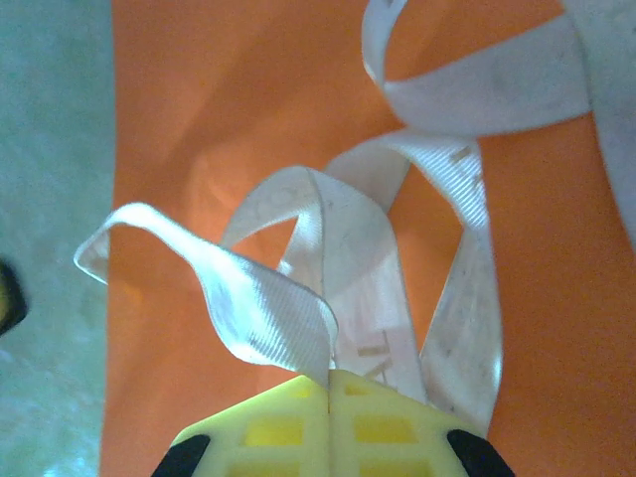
extra depth of pixel <134, 94> over the ribbon at <368, 268>	0.05 meters
extra depth of pixel <75, 162> over pixel <544, 114>	0.08 meters
extra depth of pixel <104, 201> over pixel <451, 218>	0.06 meters
measured distance the ribbon at <368, 268> to pixel <75, 162>	0.15 meters
